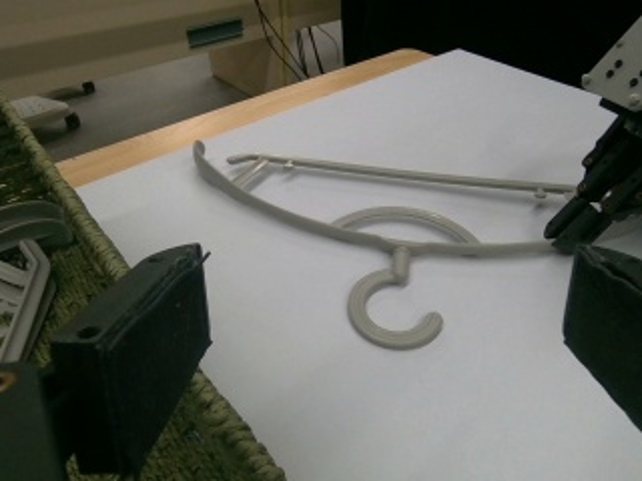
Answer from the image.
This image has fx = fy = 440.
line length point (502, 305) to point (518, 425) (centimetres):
8.7
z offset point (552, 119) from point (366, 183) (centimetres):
9.3
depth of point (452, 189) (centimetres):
40.1
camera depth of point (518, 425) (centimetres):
23.3
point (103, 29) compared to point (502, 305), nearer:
point (502, 305)
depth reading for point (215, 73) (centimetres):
210.4
